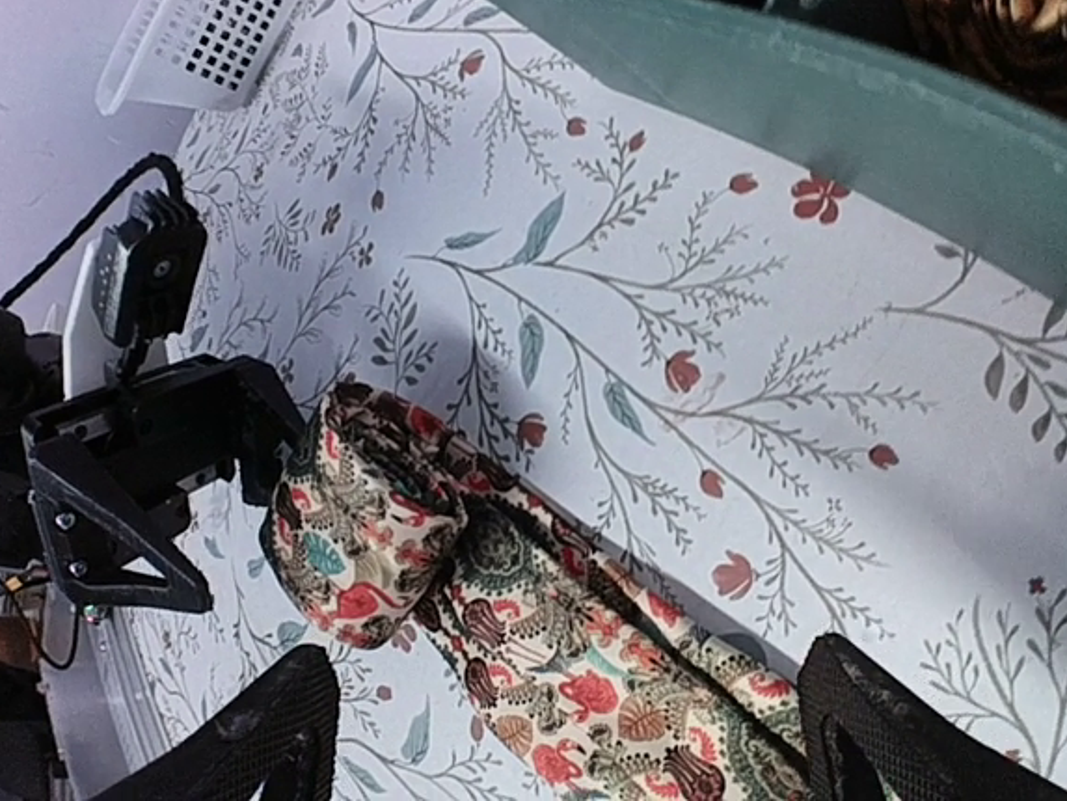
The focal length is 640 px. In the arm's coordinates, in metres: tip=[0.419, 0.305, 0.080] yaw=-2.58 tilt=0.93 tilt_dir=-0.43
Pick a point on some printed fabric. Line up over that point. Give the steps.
Printed fabric: at (393, 522)
Where the gripper would land: (728, 620)
Gap right in the picture ~ -0.080 m
Gap up in the picture ~ 0.027 m
Picture right, in the arm's axes = (cos(yaw), sin(yaw)) = (cos(-2.58), sin(-2.58)) = (-0.846, -0.533)
Picture up, in the arm's axes = (-sin(yaw), cos(yaw)) = (0.533, -0.846)
Move = gap right * picture right + gap up * picture up = -0.080 * (-0.846, -0.533) + 0.027 * (0.533, -0.846) = (0.082, 0.020) m
Target = tip + move = (0.419, 0.305) + (0.082, 0.020) = (0.501, 0.325) m
Length of the move = sqrt(0.082**2 + 0.020**2) = 0.084 m
Lined up to begin with (within 0.02 m)? 0.084 >= 0.02, so no
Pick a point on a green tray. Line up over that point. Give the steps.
Green tray: at (1051, 203)
Where the gripper would land: (728, 620)
Gap right in the picture ~ 0.082 m
Gap up in the picture ~ 0.062 m
Picture right, in the arm's axes = (cos(yaw), sin(yaw)) = (cos(-2.58), sin(-2.58)) = (-0.846, -0.533)
Picture up, in the arm's axes = (-sin(yaw), cos(yaw)) = (0.533, -0.846)
Move = gap right * picture right + gap up * picture up = 0.082 * (-0.846, -0.533) + 0.062 * (0.533, -0.846) = (-0.036, -0.096) m
Target = tip + move = (0.419, 0.305) + (-0.036, -0.096) = (0.383, 0.209) m
Length of the move = sqrt((-0.036)**2 + (-0.096)**2) = 0.103 m
Lined up to begin with (within 0.02 m)? 0.103 >= 0.02, so no
